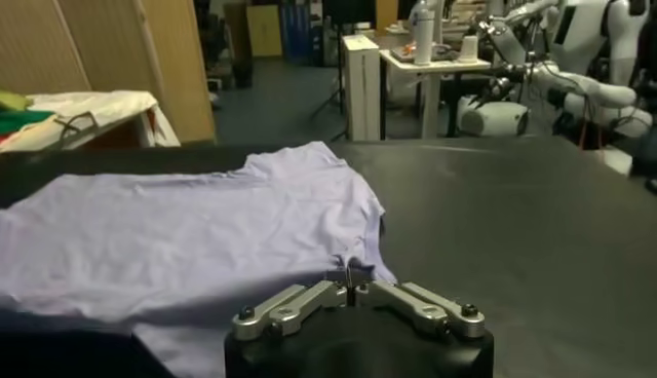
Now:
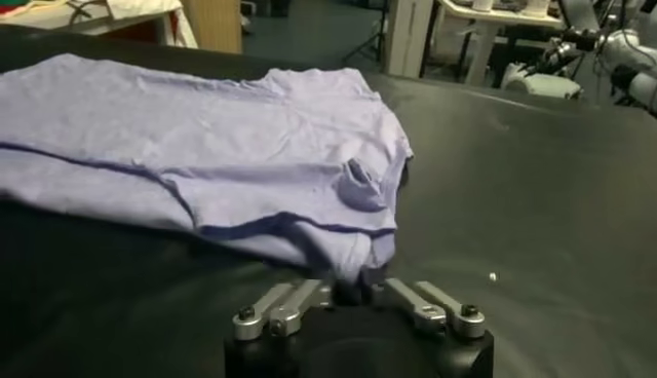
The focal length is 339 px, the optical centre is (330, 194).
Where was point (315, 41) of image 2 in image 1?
[281, 105]
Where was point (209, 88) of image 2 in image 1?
[201, 183]
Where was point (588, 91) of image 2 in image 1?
[535, 110]
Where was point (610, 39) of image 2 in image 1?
[535, 70]
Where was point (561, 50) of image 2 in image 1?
[500, 82]
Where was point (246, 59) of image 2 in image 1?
[226, 148]
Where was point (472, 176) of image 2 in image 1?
[432, 222]
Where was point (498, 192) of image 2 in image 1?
[454, 233]
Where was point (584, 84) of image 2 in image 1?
[530, 105]
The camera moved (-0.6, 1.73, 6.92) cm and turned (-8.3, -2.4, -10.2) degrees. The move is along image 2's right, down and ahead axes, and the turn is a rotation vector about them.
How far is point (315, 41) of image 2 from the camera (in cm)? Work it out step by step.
Match in image 1: (281, 105)
Lens distortion: small
With the camera's turn undone = (281, 105) rotated by (8.3, 2.4, 10.2) degrees = (315, 44)
Disparity in y = 44 - 41 = 3 px, too small to triangulate
Estimated depth ~ 371.1 cm
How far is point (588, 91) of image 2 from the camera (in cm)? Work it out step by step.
Match in image 1: (535, 110)
Lens distortion: small
With the camera's turn undone = (535, 110) rotated by (8.3, 2.4, 10.2) degrees = (581, 95)
Disparity in x = 581 - 588 = -7 px, too small to triangulate
Estimated depth ~ 278.7 cm
